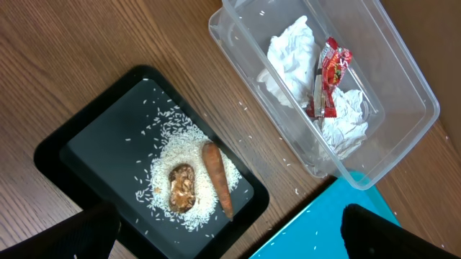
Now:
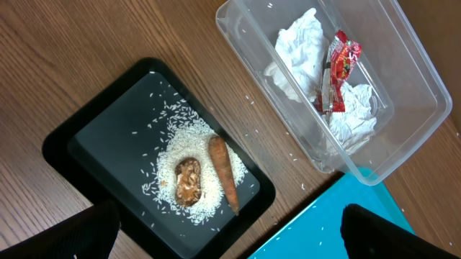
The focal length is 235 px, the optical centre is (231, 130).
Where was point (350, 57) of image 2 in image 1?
[341, 64]
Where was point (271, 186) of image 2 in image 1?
[265, 191]
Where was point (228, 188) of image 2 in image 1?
[222, 194]
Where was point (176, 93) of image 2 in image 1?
[169, 99]
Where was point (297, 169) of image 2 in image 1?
[291, 174]
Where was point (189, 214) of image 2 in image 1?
[183, 220]
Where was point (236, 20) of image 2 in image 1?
[229, 27]
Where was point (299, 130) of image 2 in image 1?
[292, 135]
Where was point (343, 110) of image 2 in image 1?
[334, 115]
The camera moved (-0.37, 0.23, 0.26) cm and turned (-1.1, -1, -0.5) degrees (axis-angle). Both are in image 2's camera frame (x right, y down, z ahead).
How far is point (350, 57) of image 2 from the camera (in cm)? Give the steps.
Same point in image 1: (341, 64)
Lens distortion: small
Corrected for the turn = (341, 64) rotated by (1.1, 1, 0.5) degrees = (347, 60)
Disparity in x = 347 - 350 = -3 px, too small to triangulate
Depth by eye ~ 37.3 cm
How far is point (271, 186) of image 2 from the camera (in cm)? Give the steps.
Same point in image 1: (265, 191)
Lens distortion: small
Corrected for the turn = (265, 191) rotated by (1.1, 1, 0.5) degrees = (269, 187)
Disparity in x = 269 - 271 = -2 px, too small to triangulate
Depth by eye ~ 34.6 cm
